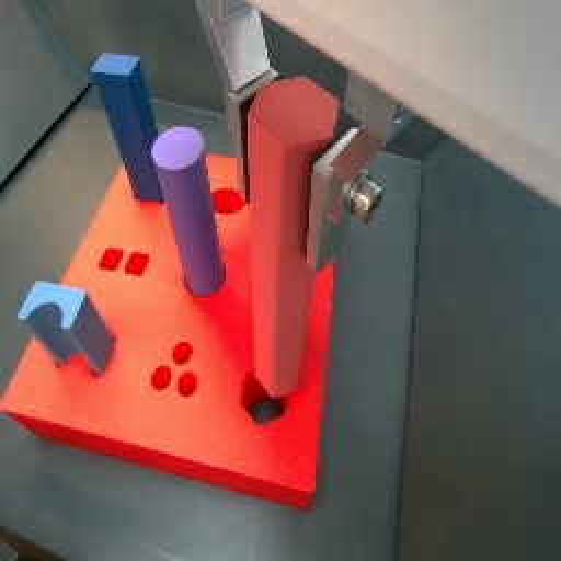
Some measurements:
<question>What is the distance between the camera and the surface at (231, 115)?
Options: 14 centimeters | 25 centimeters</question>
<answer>14 centimeters</answer>
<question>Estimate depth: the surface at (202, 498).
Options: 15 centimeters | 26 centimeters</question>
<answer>26 centimeters</answer>
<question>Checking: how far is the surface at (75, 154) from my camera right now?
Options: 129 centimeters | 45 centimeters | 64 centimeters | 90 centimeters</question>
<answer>45 centimeters</answer>
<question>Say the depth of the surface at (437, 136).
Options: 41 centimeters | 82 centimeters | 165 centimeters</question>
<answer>41 centimeters</answer>
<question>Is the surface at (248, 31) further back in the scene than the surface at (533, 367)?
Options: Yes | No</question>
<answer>No</answer>
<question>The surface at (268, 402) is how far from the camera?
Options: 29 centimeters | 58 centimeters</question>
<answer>29 centimeters</answer>
